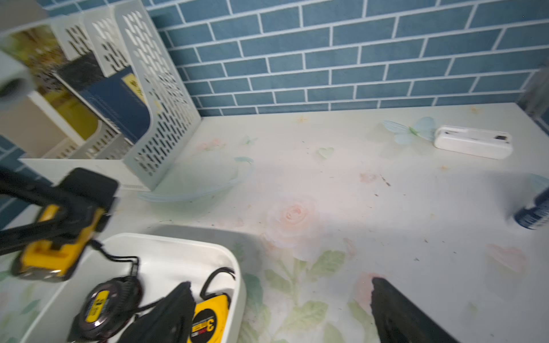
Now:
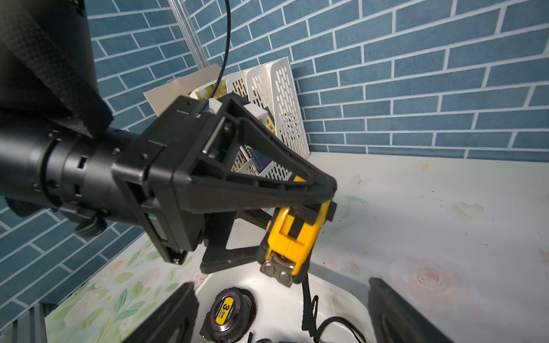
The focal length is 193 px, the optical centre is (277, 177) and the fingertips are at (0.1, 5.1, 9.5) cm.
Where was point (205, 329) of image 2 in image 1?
[73, 335]
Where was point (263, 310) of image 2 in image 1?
[151, 288]
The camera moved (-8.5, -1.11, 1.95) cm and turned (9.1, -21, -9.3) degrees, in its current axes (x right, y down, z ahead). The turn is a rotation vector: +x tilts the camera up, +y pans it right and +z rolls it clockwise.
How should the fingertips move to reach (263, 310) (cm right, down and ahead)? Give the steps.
Match in image 1: (151, 288)
Lens distortion: small
Without the rotation = (151, 288) rotated by (-9.1, 21, 9.3) degrees = (212, 294)
Shift in x = 212 - 263 = -51 px
Pixels from centre = 212 - 277 = -65 px
Depth = (focal length · move right - pixels from centre · move ahead) / shift = (193 · (-8.5) - (-65) · 1.95) / (-51) = (-1640.5 - (-126.75)) / (-51) = -1513.75 / (-51) = 29.7 cm
Right of the camera ≈ -2.1 cm
Down from the camera ≈ 19.1 cm
From the fingertips = (right, down, depth) - fingertips = (-2.1, 19.1, 29.7) - (0.1, 5.1, 9.5) = (-2.2, 14.0, 20.2) cm
Between the fingers? no
